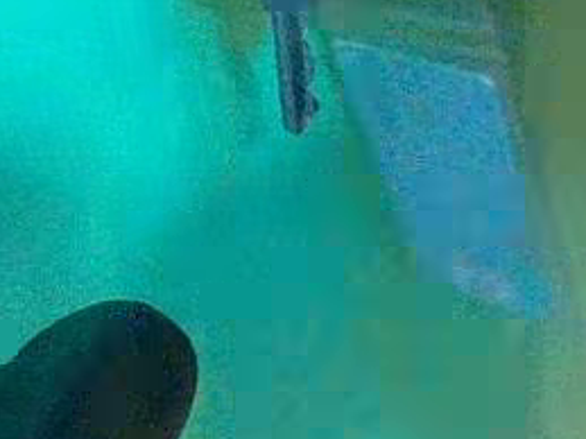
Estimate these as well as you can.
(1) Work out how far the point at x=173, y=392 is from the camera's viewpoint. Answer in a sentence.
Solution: From where the picture was taken, the point at x=173, y=392 is about 0.098 m away.
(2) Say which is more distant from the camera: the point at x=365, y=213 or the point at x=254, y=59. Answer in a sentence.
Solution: Comparing how far the point at x=365, y=213 and the point at x=254, y=59 are from the camera, the farther is the point at x=365, y=213.
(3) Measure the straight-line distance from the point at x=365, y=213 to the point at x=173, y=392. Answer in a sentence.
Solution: The point at x=173, y=392 lies at a distance from the point at x=365, y=213 of about 0.137 m.
